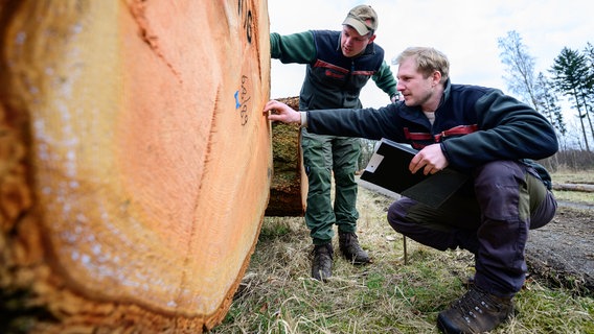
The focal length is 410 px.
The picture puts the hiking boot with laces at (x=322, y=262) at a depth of 2.54 metres.
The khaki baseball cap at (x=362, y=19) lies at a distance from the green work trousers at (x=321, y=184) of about 1.10 metres.
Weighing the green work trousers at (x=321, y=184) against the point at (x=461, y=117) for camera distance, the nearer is the point at (x=461, y=117).
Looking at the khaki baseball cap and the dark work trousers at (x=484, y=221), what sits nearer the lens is the dark work trousers.
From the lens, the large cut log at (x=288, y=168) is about 2.60 metres away.
